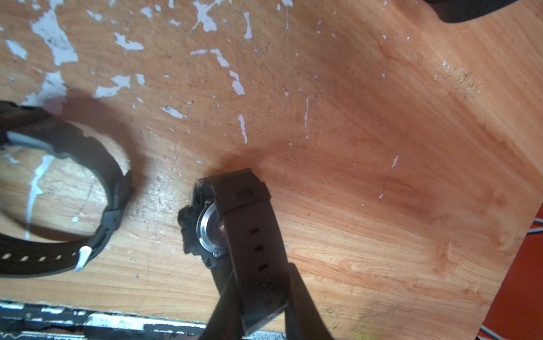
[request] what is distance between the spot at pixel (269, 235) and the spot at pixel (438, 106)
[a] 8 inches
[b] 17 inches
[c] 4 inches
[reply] a
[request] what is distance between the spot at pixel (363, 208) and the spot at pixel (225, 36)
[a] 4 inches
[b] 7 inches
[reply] b
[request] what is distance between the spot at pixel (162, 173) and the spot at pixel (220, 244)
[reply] 2 inches
